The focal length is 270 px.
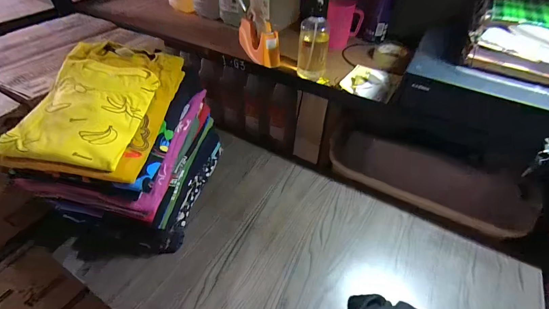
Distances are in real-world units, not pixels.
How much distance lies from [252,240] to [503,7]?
2.333 ft

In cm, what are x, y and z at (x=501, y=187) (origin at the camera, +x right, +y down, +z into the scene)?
(68.5, 10.1, 82.0)

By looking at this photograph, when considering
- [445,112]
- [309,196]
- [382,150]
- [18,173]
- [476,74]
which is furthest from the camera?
[382,150]

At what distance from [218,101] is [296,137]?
1.553 feet

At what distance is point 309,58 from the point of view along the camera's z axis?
66.9 centimetres

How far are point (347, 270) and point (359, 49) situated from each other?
631 millimetres

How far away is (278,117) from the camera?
1104 mm

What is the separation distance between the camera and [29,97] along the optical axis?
2.055 ft

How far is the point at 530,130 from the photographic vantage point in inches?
29.30

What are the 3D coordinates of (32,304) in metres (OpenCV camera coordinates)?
(-0.715, 0.444, 0.802)

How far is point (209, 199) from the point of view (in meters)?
0.75

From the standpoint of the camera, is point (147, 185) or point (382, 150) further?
point (382, 150)

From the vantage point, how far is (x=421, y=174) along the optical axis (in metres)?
1.05

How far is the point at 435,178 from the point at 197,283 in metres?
0.89

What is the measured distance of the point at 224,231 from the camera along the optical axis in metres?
0.69

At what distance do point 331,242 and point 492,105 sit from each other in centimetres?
66.8

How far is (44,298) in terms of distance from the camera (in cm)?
82.7

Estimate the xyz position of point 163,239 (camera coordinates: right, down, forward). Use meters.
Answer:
(-0.255, 0.195, 0.622)

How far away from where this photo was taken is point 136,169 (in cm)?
45.3

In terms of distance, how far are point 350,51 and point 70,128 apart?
74.4 centimetres

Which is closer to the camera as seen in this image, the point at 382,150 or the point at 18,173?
the point at 18,173

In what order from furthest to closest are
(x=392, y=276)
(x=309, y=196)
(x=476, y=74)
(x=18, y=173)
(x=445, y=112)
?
1. (x=445, y=112)
2. (x=309, y=196)
3. (x=392, y=276)
4. (x=476, y=74)
5. (x=18, y=173)

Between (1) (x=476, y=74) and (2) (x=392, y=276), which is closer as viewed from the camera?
(1) (x=476, y=74)
